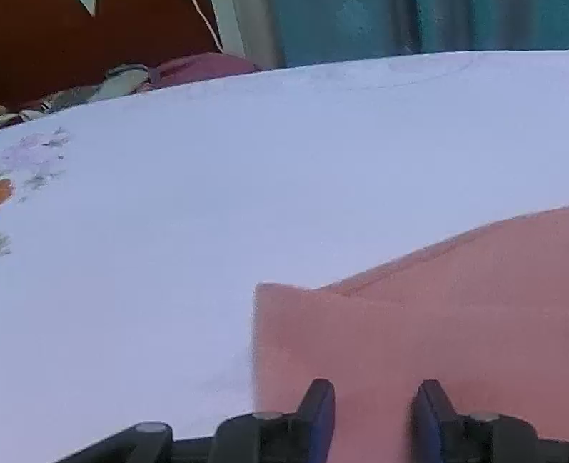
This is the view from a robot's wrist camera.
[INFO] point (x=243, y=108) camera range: 36.8 centimetres
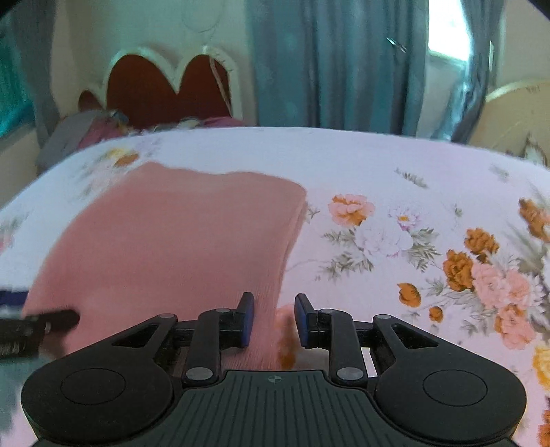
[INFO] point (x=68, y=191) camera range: 35.5 centimetres
